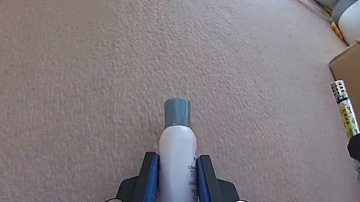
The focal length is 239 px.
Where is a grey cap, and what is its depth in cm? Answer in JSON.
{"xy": [177, 113], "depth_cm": 12.8}
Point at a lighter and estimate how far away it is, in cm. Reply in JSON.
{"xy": [345, 110], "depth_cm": 15.0}
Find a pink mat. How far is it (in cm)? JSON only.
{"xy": [21, 66], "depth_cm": 12.3}
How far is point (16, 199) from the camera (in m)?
0.092
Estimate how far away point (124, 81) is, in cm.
15.0
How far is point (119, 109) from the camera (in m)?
0.140
